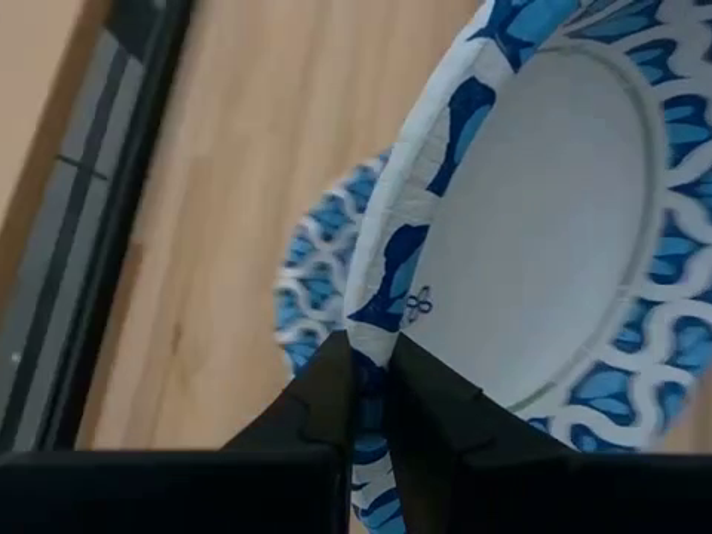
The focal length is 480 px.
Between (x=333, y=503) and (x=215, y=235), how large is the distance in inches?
13.23

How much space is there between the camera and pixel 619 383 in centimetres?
16.2

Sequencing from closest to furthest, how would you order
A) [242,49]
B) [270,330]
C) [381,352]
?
[381,352] < [270,330] < [242,49]

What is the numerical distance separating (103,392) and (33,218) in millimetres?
168

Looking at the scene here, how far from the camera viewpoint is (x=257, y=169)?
1.180 feet

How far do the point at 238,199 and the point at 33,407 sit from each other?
0.217m

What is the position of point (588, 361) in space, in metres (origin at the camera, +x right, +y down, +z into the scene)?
(0.078, 0.032, 0.165)

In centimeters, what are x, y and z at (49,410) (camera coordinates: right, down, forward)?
(-22.4, 10.5, 33.8)

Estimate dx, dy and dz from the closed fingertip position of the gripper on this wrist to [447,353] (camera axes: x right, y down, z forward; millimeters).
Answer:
(21, 5, 31)

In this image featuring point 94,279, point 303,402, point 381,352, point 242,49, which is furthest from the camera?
point 242,49

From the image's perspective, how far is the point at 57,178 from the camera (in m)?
0.401

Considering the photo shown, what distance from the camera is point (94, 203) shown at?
376mm

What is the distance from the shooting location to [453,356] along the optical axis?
0.467ft

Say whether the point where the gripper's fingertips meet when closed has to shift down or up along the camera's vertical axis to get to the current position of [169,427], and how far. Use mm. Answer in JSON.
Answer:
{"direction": "down", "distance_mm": 91}

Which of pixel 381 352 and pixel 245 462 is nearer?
pixel 245 462

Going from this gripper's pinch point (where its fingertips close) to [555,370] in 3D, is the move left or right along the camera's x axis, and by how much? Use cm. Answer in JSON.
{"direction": "right", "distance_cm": 6.1}

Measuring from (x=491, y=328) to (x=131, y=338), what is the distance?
296mm

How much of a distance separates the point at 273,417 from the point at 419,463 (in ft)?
0.092

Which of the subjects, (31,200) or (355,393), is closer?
(355,393)

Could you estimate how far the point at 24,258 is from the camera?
1.279 ft

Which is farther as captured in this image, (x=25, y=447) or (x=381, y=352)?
(x=25, y=447)

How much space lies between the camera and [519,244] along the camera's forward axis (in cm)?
14.3

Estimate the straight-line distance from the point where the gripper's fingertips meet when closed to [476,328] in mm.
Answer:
46

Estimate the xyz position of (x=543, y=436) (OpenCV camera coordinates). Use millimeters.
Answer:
(24, 22, 63)

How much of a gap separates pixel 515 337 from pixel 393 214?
0.085m

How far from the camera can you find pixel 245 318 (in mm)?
331

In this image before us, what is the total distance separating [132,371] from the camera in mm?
345
